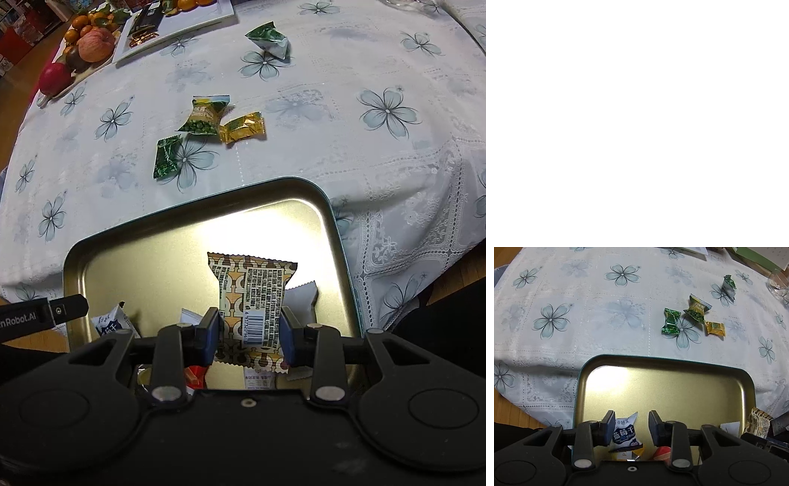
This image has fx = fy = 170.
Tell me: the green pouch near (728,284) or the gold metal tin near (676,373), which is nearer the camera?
The gold metal tin is in front.
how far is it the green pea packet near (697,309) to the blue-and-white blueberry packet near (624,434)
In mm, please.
Estimated: 260 mm.
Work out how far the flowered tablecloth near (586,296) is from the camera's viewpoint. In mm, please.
Its depth is about 304 mm.
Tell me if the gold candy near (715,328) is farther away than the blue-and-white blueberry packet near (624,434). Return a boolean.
true
